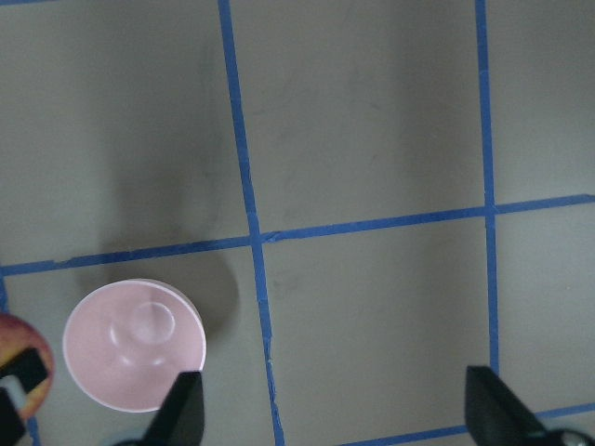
Side offset from my fingertips to the bowl located at x=135, y=334?
Answer:
0.175 m to the left
Does the TCP fall short of the bowl located at x=135, y=334 after 0.1 m along its heading?
Answer:
yes
